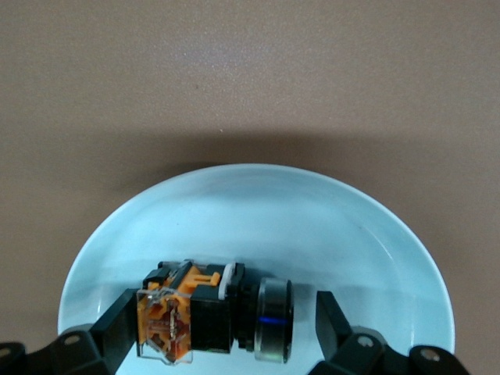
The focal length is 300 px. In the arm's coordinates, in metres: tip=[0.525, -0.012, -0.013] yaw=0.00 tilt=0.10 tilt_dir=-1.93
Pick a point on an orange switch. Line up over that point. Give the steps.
Orange switch: at (183, 312)
Spot straight below the gripper: (232, 298)
Gap right in the picture ≈ -0.016 m
Gap up in the picture ≈ 0.017 m (measured parallel to the ground, though from here the point appears below the landing spot)
Picture right, in the arm's axes = (cos(yaw), sin(yaw)) = (cos(0.00), sin(0.00)) = (1.000, 0.000)
Picture up, in the arm's axes = (-sin(yaw), cos(yaw)) = (0.000, 1.000)
Move = gap right · picture right + gap up · picture up = -0.016 · (1.000, 0.000) + 0.017 · (0.000, 1.000) = (-0.016, 0.017) m
Target = tip + move = (0.525, -0.012) + (-0.016, 0.017) = (0.509, 0.005) m
Distance to move = √((-0.016)² + 0.017²) = 0.023 m
Lined up already (within 0.02 m)? 0.023 ≥ 0.02, so no
